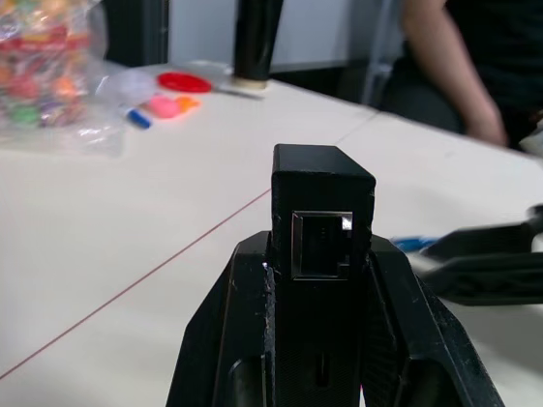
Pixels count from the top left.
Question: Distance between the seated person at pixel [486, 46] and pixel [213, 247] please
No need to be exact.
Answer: 83 centimetres

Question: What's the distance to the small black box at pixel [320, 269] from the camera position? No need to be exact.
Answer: 8 centimetres

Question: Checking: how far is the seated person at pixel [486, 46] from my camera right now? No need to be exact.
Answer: 81 centimetres

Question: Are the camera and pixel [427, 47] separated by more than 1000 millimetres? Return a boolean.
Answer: false

